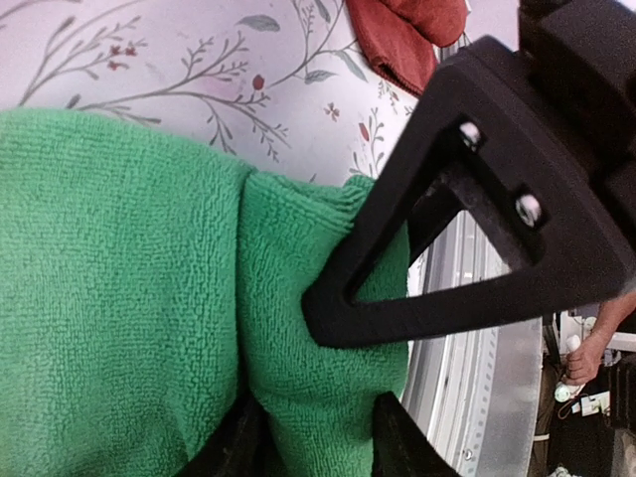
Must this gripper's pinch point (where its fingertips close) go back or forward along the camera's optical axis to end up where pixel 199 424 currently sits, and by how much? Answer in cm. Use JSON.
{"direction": "back", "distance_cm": 2.4}

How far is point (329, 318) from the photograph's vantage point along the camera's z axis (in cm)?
8.1

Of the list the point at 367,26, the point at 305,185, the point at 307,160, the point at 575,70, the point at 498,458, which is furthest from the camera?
the point at 498,458

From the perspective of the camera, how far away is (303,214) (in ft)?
0.269

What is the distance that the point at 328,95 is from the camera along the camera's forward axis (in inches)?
6.21

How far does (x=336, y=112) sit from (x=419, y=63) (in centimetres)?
14.1

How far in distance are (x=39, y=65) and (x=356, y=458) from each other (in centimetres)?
14.3

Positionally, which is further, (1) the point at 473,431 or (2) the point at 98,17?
(1) the point at 473,431

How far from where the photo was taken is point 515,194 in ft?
0.195

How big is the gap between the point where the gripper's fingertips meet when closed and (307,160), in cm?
9.4

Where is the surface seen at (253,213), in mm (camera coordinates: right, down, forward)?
(-15, -5, 85)

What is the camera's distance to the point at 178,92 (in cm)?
10.0

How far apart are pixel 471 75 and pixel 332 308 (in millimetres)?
64

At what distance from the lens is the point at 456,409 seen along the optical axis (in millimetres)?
211

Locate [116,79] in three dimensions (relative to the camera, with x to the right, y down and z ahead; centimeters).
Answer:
(-6.1, -4.7, 8.5)

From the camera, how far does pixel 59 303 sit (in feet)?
0.182

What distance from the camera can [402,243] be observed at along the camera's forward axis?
90 mm

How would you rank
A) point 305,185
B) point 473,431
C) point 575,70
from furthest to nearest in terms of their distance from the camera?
1. point 473,431
2. point 305,185
3. point 575,70

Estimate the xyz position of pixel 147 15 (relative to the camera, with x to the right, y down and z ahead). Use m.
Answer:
(-0.059, -0.077, 0.093)

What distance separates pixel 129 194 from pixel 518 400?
0.489m

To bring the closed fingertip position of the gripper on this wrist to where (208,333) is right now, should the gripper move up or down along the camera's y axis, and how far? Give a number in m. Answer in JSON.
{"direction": "up", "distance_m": 0.028}

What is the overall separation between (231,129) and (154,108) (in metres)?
0.029

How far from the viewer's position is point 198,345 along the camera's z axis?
7.3 centimetres

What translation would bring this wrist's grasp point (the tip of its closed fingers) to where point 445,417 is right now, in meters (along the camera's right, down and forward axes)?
(0.089, 0.074, 0.104)

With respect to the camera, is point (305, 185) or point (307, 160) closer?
point (305, 185)

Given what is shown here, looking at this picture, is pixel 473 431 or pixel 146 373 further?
pixel 473 431

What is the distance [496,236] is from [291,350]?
0.057m
